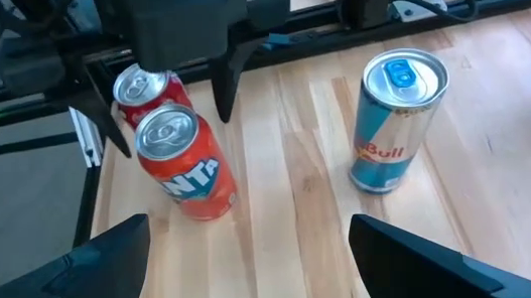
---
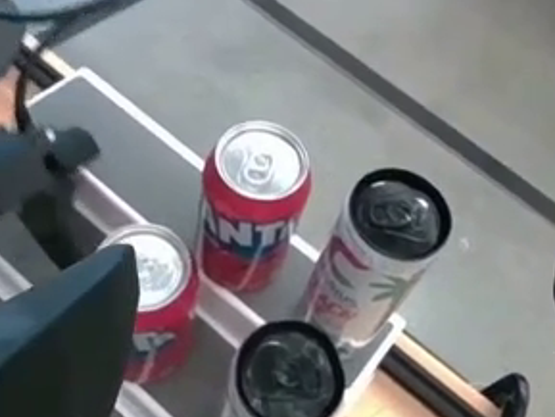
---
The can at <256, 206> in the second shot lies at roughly 35 centimeters from the camera.
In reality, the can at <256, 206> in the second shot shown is 6 centimeters wide.
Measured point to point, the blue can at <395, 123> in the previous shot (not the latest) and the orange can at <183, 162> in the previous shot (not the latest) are 15 centimeters apart.
